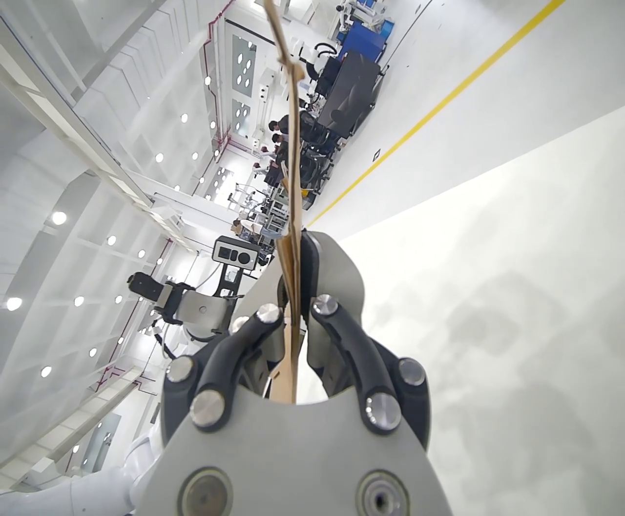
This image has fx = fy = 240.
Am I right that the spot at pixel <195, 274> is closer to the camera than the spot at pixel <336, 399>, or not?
No.
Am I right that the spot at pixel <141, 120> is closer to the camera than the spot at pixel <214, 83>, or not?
Yes.
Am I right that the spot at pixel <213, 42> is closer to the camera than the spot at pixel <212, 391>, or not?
No.
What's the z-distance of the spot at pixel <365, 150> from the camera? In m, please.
Approximately 2.98 metres.
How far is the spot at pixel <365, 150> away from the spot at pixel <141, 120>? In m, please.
~4.57 metres
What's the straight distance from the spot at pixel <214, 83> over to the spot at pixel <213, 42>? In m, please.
Straight line: 1.12 metres.
